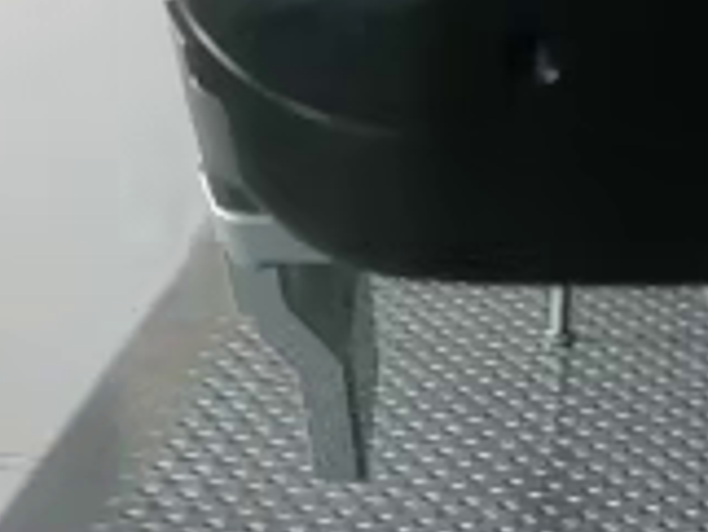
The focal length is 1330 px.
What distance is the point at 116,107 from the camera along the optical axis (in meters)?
1.52

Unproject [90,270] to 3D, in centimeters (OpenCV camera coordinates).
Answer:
(-31.0, 0.7, 163.8)

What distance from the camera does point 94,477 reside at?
69.1 cm

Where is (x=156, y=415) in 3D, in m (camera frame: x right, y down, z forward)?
(-0.107, 0.082, 0.740)

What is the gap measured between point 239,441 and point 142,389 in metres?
0.08

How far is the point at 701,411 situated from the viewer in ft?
2.38

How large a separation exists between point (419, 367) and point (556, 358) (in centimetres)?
8.1

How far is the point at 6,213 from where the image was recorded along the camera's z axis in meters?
1.63

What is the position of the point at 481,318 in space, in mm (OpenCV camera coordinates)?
(78, 32, 820)

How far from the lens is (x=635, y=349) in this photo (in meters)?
0.78

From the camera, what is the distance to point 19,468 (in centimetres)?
183.9

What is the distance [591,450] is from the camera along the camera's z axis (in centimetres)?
69.7

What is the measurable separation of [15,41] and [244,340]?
812mm

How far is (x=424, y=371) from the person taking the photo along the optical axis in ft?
2.53

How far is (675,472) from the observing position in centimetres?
67.8

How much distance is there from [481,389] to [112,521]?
0.712ft
